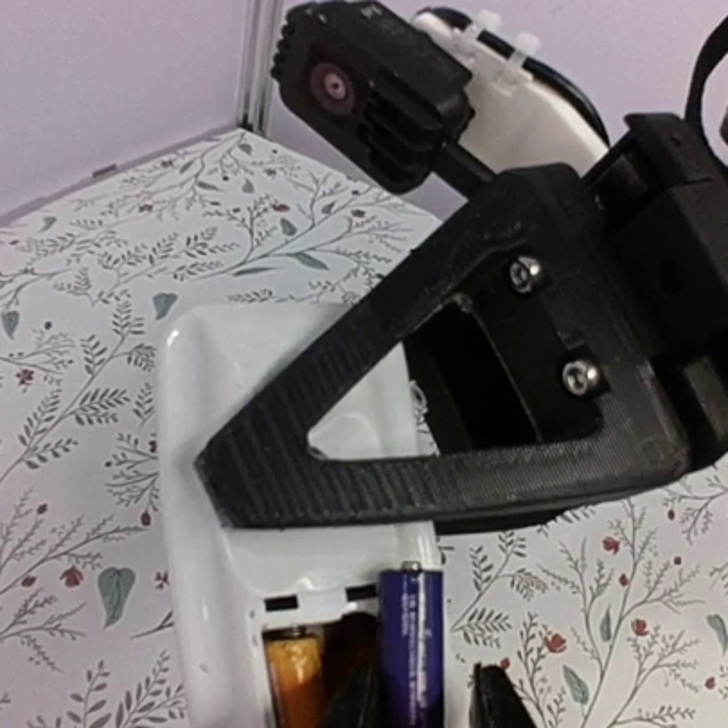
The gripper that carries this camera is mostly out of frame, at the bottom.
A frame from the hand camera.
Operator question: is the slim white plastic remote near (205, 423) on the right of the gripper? No.
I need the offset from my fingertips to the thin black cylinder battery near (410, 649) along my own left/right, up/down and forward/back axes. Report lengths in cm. That's 0.2 centimetres left, 1.2 centimetres up and 0.0 centimetres forward.
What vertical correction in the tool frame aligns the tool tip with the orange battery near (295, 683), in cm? Around 0.6 centimetres up, I think.
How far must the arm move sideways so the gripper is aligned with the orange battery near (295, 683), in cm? Probably 2.1 centimetres left.
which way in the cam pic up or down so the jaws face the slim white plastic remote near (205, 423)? Shift up, then it points at the slim white plastic remote near (205, 423).
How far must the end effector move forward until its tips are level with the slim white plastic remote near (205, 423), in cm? The slim white plastic remote near (205, 423) is 2.4 centimetres ahead.
